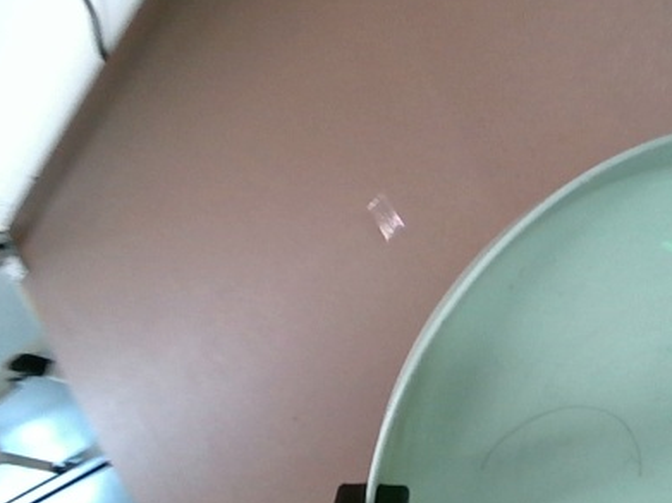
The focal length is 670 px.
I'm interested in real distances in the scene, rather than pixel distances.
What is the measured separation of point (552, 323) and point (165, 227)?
542 mm

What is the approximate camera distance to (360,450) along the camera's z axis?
569 mm

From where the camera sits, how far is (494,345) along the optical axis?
0.529ft

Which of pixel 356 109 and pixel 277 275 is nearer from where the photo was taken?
pixel 356 109

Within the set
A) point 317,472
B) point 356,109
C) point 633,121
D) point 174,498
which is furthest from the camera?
point 174,498

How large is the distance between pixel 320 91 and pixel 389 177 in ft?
0.26

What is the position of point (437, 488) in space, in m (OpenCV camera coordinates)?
(0.026, 0.060, 0.166)

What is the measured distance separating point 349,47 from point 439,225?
0.433ft

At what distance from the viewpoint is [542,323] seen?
0.536 feet

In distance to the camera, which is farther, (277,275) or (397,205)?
(277,275)

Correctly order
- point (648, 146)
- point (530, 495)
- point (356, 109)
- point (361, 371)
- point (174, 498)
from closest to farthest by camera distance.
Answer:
1. point (648, 146)
2. point (530, 495)
3. point (356, 109)
4. point (361, 371)
5. point (174, 498)

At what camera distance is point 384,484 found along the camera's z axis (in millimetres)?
153

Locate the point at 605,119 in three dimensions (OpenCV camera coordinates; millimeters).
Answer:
(144, -71, 344)

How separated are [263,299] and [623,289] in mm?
451

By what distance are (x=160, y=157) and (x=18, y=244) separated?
37.5cm

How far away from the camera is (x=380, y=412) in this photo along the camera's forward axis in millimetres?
538

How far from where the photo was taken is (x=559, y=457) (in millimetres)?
177

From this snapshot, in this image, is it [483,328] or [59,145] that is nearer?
[483,328]

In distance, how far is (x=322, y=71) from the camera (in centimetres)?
46.9

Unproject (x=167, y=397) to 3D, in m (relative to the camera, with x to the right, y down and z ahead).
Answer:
(-0.188, 0.166, 0.771)

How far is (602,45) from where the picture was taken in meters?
0.33

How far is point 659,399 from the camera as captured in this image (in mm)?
180

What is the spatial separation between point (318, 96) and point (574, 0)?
19.7 cm
